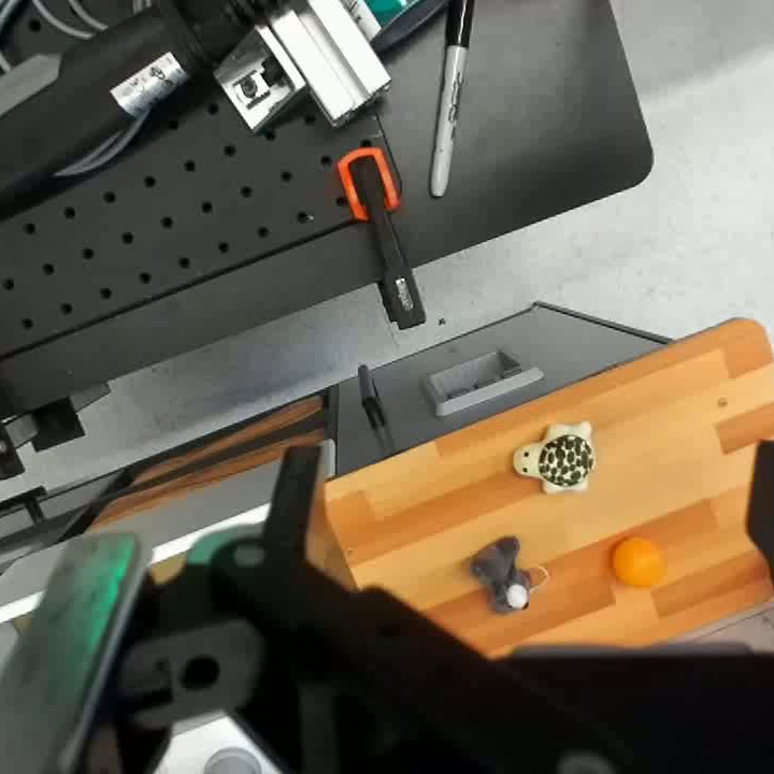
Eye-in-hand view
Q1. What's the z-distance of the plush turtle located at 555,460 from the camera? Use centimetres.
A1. The plush turtle located at 555,460 is at a depth of 65.9 cm.

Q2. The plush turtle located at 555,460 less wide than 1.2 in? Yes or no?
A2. no

